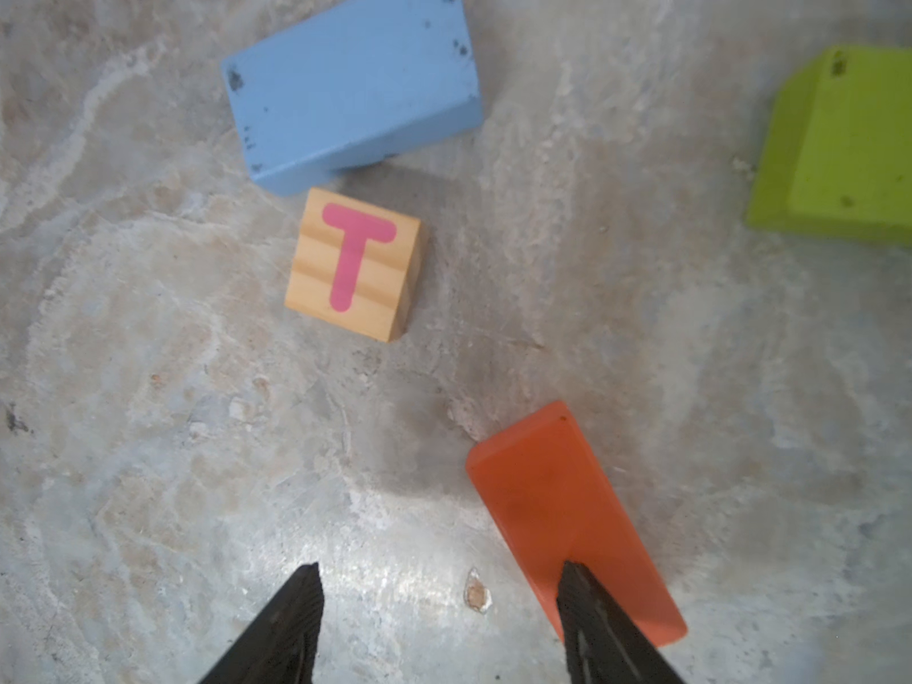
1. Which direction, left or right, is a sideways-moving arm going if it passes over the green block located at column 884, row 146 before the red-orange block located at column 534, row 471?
left
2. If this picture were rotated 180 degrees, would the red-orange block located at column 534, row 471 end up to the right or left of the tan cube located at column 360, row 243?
left
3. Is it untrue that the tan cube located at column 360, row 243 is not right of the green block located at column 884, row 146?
no
